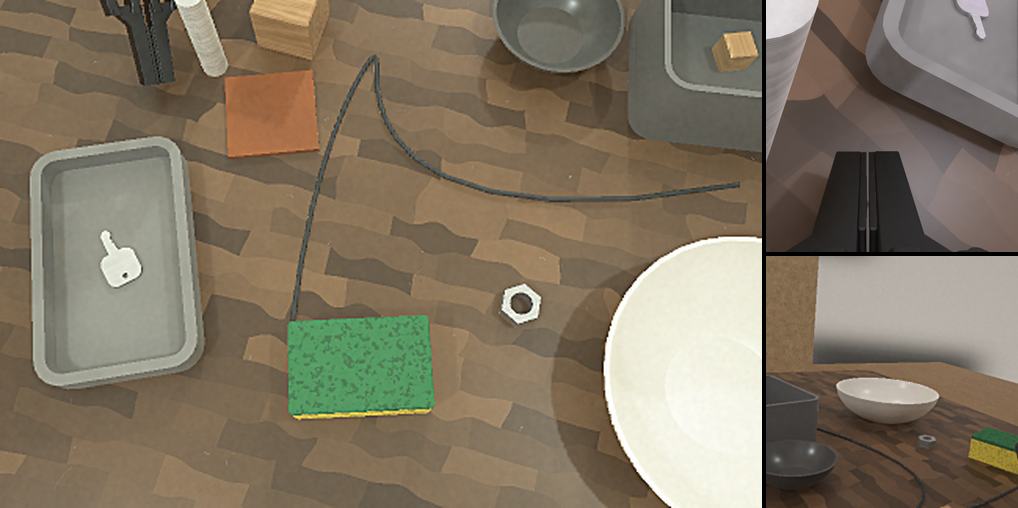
1. closer one? the spot at (917,22) / the spot at (828,137)
The spot at (828,137)
2. How far is the key at (974,14) from the tray at (990,62) in mm?
35 millimeters
3. Camera distance of the tray at (990,62) in mm?
198 millimeters
4. What's the range from the camera to the key at (974,14) in mm?
208 millimeters
5. distance from the spot at (917,22) to the spot at (797,102) in mm?
90 millimeters
6. Please tell me the depth of the spot at (797,102) as seen from the camera. Measure in mm.
133 millimeters
7. The spot at (915,15) vs the spot at (811,201): how much deeper into the scene is the first in mm?
68 millimeters
